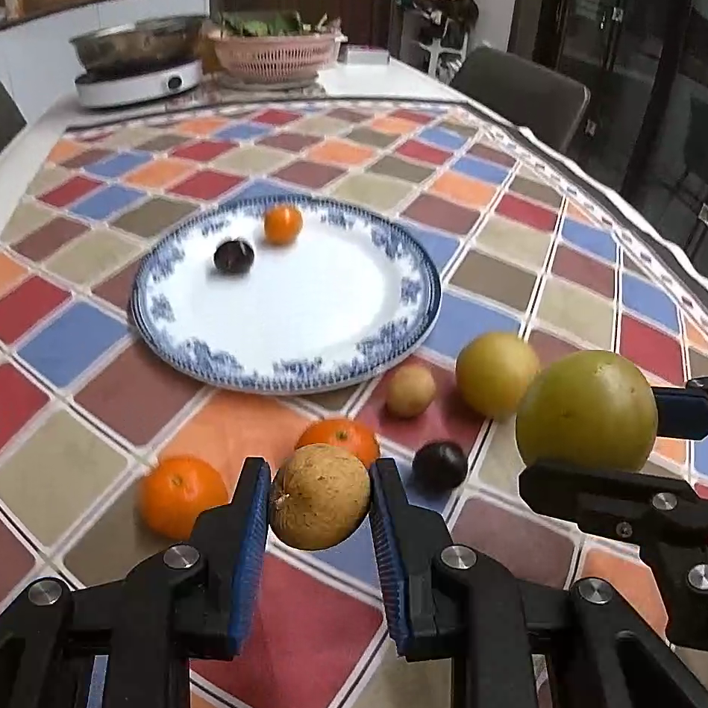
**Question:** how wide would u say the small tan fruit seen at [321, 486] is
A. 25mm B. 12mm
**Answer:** A

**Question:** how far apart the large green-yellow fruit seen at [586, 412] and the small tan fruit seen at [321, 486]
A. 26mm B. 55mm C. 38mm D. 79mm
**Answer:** D

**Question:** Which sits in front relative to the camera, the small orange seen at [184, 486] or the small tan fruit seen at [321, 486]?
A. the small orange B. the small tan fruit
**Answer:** B

